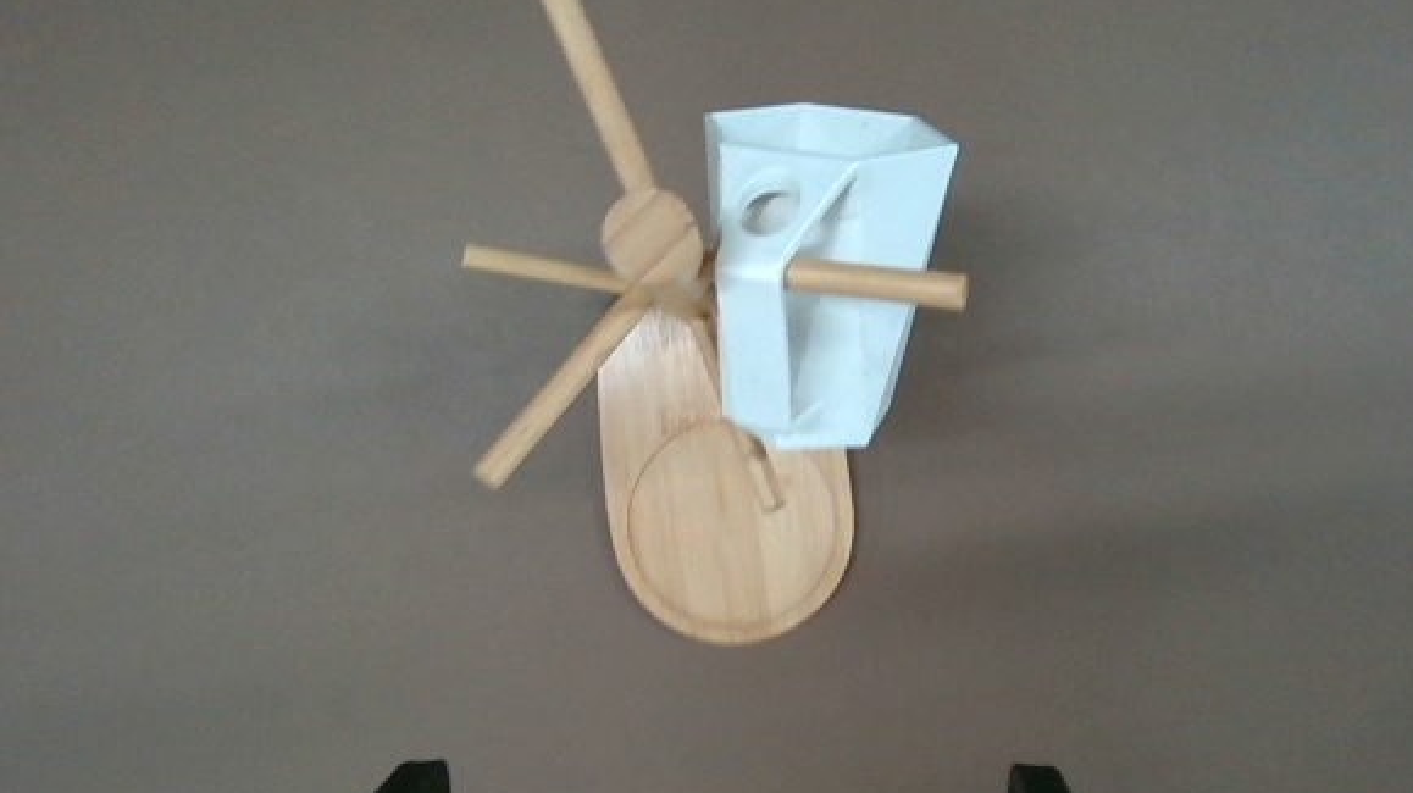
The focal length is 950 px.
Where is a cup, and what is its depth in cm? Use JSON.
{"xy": [830, 345], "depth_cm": 29.1}
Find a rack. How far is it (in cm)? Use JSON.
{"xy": [735, 552], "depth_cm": 53.8}
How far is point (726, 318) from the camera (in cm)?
27.9
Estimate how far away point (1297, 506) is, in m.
0.557
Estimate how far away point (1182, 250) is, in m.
0.542
